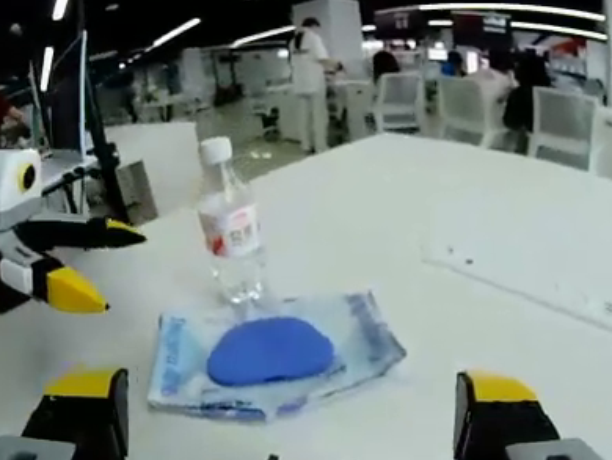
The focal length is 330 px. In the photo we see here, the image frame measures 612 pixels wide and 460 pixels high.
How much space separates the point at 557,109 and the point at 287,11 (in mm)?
5142

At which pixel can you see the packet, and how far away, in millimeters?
(270, 352), 275 millimeters

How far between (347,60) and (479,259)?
5.210 m

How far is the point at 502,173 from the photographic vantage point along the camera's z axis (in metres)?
0.646

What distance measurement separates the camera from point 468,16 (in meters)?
2.396

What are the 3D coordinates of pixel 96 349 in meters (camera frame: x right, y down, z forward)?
(-0.228, 0.133, 0.295)

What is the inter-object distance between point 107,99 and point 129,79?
0.528 m

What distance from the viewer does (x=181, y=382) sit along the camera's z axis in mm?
250

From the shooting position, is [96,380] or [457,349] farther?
[457,349]

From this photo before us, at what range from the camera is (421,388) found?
0.779 ft

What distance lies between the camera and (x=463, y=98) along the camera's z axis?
6.703 feet

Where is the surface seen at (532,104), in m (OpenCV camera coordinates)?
(1.511, -0.816, 1.702)

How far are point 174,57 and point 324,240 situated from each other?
19.523ft

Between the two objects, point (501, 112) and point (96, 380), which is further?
point (501, 112)

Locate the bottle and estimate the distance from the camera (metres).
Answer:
(233, 231), 0.315 metres

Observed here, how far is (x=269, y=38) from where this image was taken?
5.251 meters

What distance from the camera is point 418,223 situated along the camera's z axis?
1.590ft

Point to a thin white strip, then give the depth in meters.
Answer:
(528, 286), 0.322 meters

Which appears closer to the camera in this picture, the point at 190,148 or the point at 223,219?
the point at 223,219

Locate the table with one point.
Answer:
(608, 396)

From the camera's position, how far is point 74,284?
0.610ft
